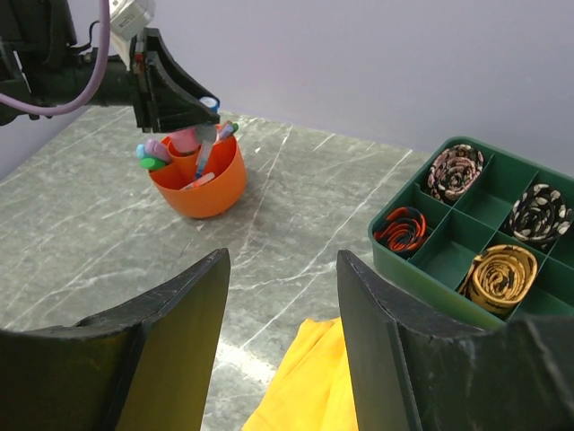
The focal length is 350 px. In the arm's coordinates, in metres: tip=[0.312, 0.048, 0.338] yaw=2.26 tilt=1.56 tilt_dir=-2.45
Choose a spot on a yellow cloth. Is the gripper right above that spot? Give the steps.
Yellow cloth: pixel (308, 397)
Where the gripper would land: (329, 402)
Gap right in the picture ≈ -0.025 m
Gap up in the picture ≈ 0.009 m
Picture right, in the arm's axes = (cos(yaw), sin(yaw)) = (cos(2.26), sin(2.26)) = (-0.636, 0.772)
Picture up, in the arm's axes = (-sin(yaw), cos(yaw)) = (-0.772, -0.636)
Move = gap right · picture right + gap up · picture up = -0.025 · (-0.636, 0.772) + 0.009 · (-0.772, -0.636) = (0.009, -0.025) m
Goal = tip + move = (0.312, 0.048) + (0.009, -0.025) = (0.321, 0.023) m
Length of the move = √(0.009² + (-0.025)²) = 0.027 m
Lined up (within 0.02 m)? 0.027 ≥ 0.02, so no
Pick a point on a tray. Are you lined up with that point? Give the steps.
Tray: pixel (465, 228)
Where the gripper would land: (329, 402)
Gap right in the picture ≈ 0.194 m
Gap up in the picture ≈ 0.202 m
Picture right, in the arm's axes = (cos(yaw), sin(yaw)) = (cos(2.26), sin(2.26)) = (-0.636, 0.772)
Picture up, in the arm's axes = (-sin(yaw), cos(yaw)) = (-0.772, -0.636)
Move = gap right · picture right + gap up · picture up = 0.194 · (-0.636, 0.772) + 0.202 · (-0.772, -0.636) = (-0.279, 0.021) m
Goal = tip + move = (0.312, 0.048) + (-0.279, 0.021) = (0.033, 0.069) m
Length of the move = √((-0.279)² + 0.021²) = 0.280 m
Lined up (within 0.02 m)? 0.280 ≥ 0.02, so no
